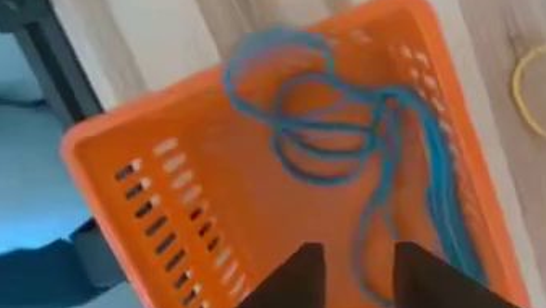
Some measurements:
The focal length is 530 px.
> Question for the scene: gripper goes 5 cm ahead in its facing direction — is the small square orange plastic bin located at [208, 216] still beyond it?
yes
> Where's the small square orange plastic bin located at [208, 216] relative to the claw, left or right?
Confirmed: left.
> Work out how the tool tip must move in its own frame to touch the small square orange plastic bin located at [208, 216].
It's 5.0 cm to the left, 3.2 cm down and 9.0 cm forward in the gripper's frame.
